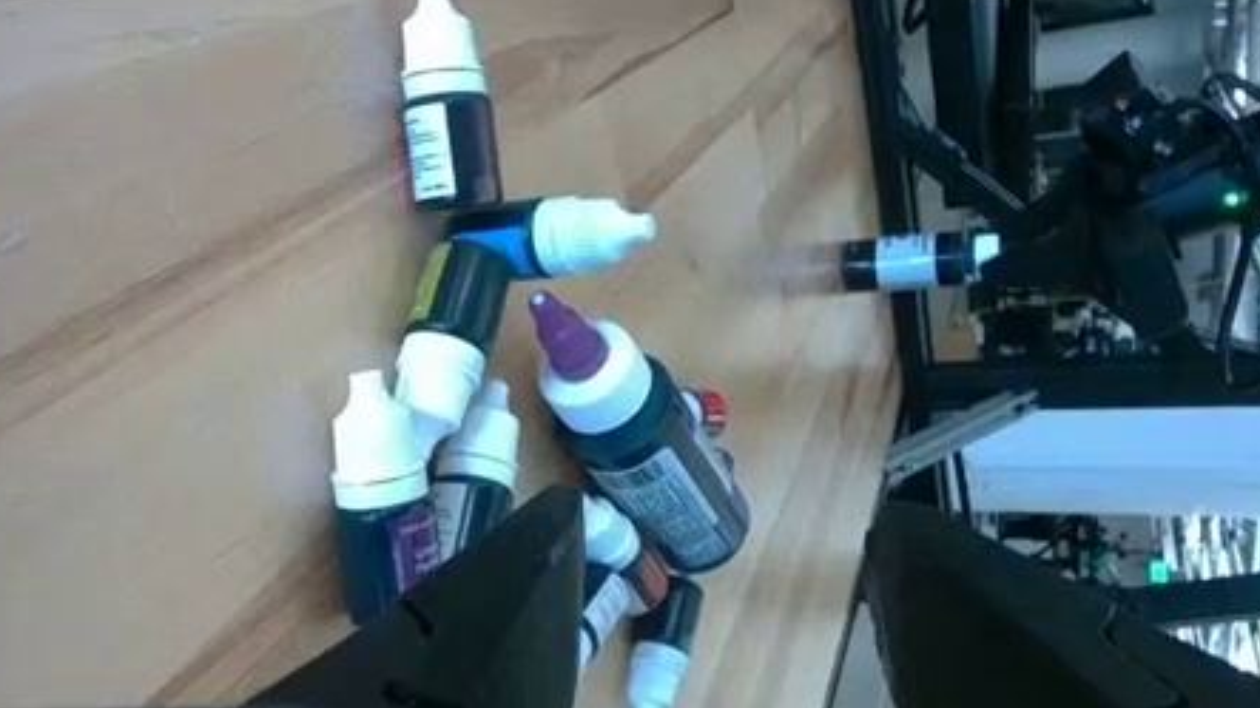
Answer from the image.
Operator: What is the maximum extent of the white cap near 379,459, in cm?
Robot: 2.2 cm
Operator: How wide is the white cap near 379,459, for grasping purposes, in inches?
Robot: 0.5 in
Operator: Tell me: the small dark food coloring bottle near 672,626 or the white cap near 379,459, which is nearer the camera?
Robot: the white cap
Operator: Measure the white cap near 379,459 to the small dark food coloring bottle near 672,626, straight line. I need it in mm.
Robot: 115 mm
